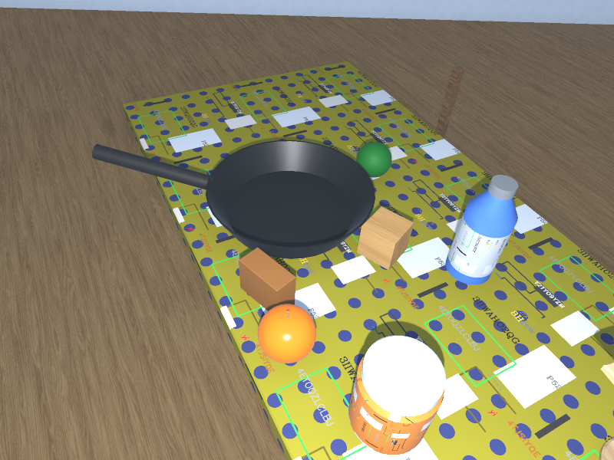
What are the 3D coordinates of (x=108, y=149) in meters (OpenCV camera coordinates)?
(-0.282, -0.114, 0.676)

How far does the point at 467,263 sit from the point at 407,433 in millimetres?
253

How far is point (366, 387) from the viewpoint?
41.9 centimetres

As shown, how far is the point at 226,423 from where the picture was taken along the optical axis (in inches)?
55.73

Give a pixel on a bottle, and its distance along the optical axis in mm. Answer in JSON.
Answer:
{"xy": [483, 232], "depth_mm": 563}

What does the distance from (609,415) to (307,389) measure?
32.2cm

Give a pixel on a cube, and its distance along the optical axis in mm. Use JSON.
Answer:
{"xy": [384, 238], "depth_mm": 608}

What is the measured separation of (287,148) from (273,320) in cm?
34.7

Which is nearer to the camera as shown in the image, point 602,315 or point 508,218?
point 508,218

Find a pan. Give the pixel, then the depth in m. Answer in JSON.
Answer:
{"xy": [275, 194], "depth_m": 0.730}

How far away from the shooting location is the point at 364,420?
0.440 meters

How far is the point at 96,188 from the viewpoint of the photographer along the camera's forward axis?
214.2 cm

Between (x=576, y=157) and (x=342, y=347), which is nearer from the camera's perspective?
(x=342, y=347)

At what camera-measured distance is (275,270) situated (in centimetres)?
55.5

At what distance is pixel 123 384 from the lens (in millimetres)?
1487

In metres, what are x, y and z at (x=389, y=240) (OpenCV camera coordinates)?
(0.105, 0.013, 0.605)

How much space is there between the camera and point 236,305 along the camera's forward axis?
1.911ft

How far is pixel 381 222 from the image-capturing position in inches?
24.71

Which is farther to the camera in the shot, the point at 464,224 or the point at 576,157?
the point at 576,157

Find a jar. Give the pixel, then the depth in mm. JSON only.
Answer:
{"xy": [396, 394], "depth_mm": 406}

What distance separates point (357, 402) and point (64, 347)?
4.672 ft
